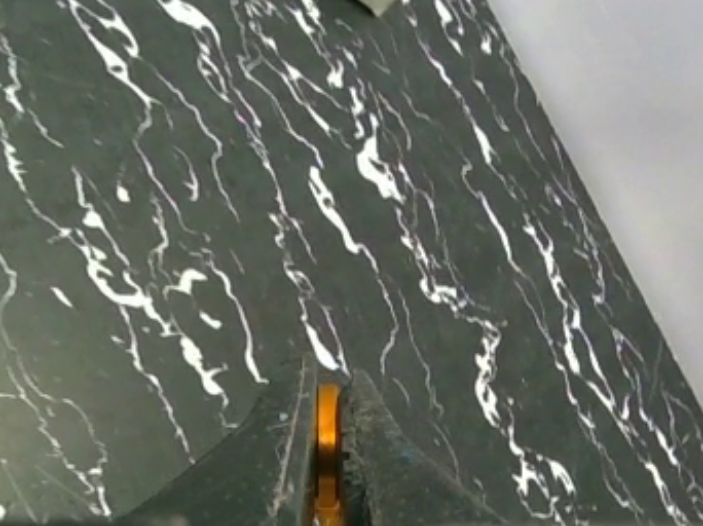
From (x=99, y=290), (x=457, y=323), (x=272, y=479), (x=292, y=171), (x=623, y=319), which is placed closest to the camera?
(x=272, y=479)

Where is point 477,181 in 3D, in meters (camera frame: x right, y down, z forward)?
(0.086, -0.055, 0.552)

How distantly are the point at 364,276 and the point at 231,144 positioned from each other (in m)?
0.101

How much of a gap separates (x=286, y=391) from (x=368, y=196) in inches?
13.69

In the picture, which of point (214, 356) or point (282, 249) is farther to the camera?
point (282, 249)

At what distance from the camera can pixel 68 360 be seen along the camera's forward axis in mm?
310

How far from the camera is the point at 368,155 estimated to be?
0.484m

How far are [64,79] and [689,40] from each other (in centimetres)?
47.5

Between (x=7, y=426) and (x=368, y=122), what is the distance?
0.288 metres

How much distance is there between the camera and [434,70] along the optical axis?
1.860 feet

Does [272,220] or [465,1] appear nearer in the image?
[272,220]

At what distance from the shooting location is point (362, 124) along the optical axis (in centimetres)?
48.9

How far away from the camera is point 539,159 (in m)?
0.623

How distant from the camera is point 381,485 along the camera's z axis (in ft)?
0.291

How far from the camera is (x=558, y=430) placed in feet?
1.679

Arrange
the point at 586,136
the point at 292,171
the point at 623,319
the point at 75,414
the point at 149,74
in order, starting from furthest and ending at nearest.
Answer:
the point at 586,136, the point at 623,319, the point at 292,171, the point at 149,74, the point at 75,414

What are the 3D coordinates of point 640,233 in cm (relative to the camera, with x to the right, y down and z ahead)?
(24.1, -2.5, 67.8)

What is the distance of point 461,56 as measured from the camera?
59.9 centimetres

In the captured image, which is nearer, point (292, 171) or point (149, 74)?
point (149, 74)

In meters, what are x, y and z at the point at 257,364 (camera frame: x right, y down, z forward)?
(-0.043, 0.047, 0.371)

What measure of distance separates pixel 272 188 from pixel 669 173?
15.11 inches

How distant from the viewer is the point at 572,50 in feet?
2.225

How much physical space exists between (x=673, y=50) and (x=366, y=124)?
0.288m
